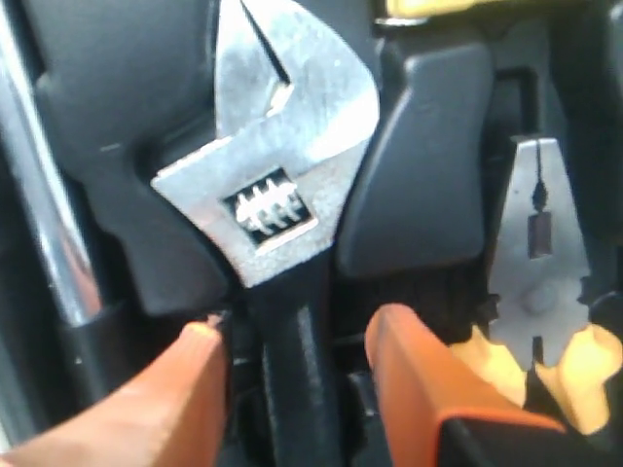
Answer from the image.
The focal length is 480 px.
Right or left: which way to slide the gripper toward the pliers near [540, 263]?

Right

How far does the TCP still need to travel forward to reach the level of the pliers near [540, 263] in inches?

0.4 inches

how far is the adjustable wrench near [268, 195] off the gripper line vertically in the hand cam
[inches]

Up by 1.5 inches

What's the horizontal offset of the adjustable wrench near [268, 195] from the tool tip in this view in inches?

Left by 0.4 inches

